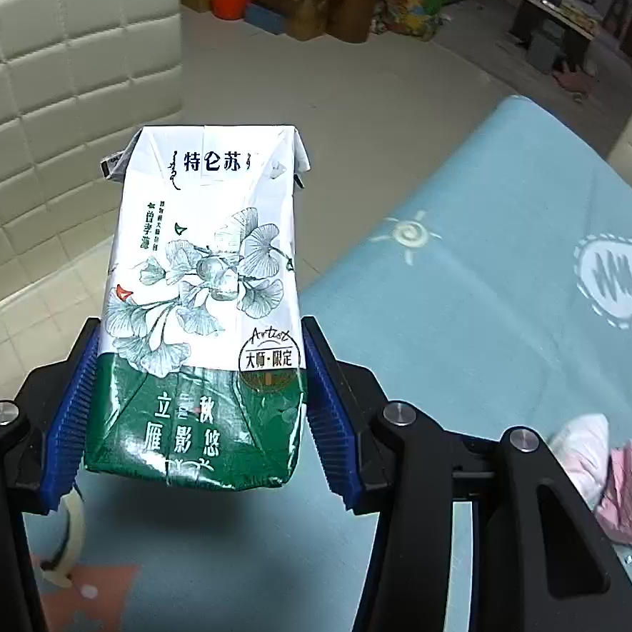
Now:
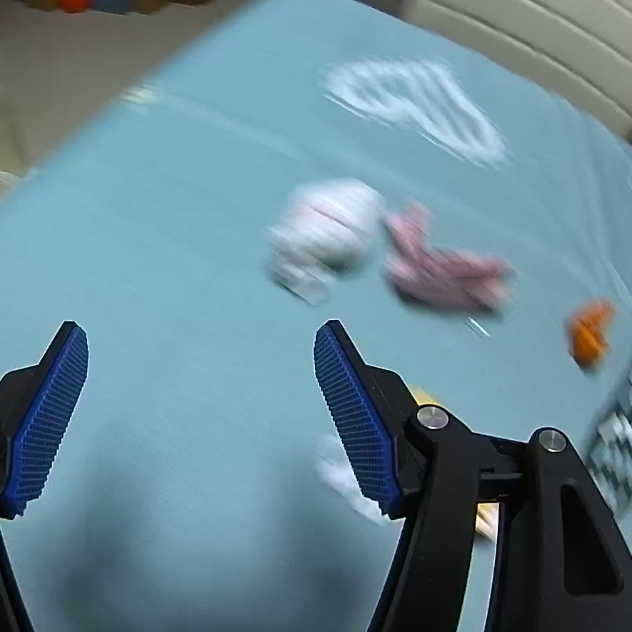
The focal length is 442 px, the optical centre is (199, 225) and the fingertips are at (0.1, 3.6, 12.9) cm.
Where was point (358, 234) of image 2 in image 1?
[596, 482]
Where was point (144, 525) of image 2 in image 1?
out of view
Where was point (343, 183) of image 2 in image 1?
[594, 420]
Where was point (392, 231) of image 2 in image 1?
[612, 471]
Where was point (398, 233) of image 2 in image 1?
[615, 475]
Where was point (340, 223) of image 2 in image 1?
[591, 475]
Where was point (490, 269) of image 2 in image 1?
out of view
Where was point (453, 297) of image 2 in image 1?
[627, 536]
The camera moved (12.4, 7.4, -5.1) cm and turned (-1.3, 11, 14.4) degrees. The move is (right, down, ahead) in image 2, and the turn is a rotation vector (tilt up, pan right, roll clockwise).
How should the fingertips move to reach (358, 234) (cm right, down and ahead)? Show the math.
Same point in image 1: (596, 482)
Lens distortion: too large to triangulate
Estimated depth ≈ 21.8 cm
Right of the camera ≈ 8.2 cm
Down from the camera ≈ 0.5 cm
From the fingertips = (right, down, depth) − fingertips = (8.2, 0.5, 21.8) − (0.1, 3.6, 12.9) = (8.1, -3.1, 8.9) cm
Between the fingers? no
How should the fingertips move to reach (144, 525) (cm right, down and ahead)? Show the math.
Same point in image 1: out of view, so can't triangulate
Estimated depth ≈ 15.5 cm
Right of the camera ≈ -2.3 cm
Down from the camera ≈ 12.7 cm
From the fingertips = (right, down, depth) − fingertips = (-2.3, 12.7, 15.5) − (0.1, 3.6, 12.9) = (-2.4, 9.1, 2.6) cm
Between the fingers? no
